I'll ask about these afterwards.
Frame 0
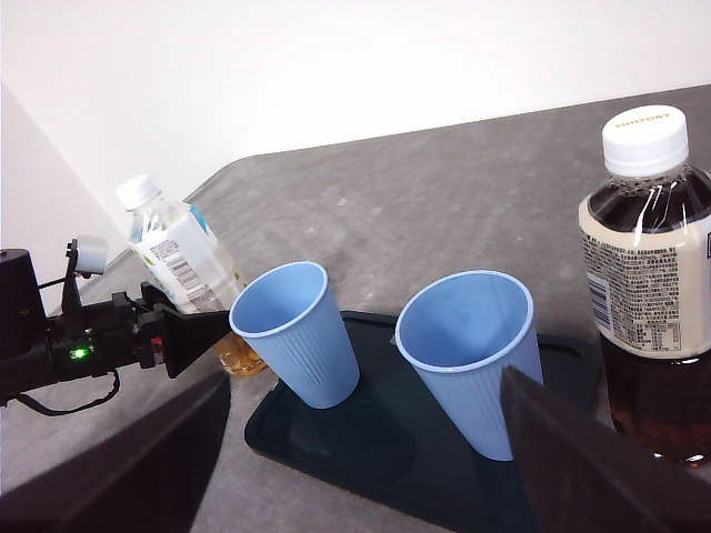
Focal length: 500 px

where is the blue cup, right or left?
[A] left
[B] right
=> B
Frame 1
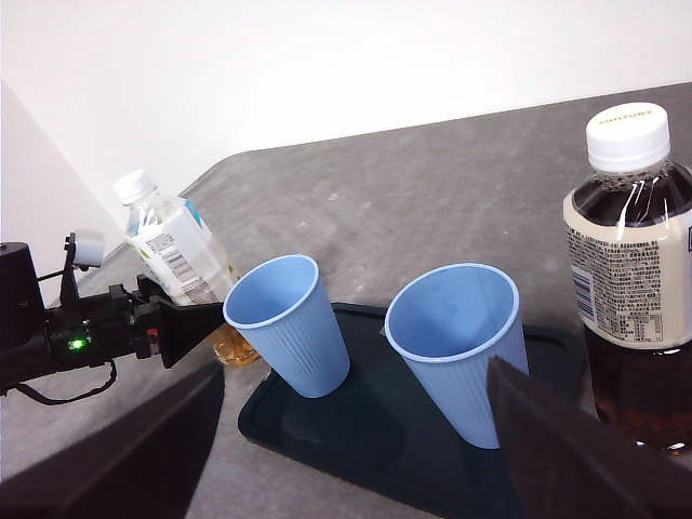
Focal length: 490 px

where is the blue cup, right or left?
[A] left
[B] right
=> B
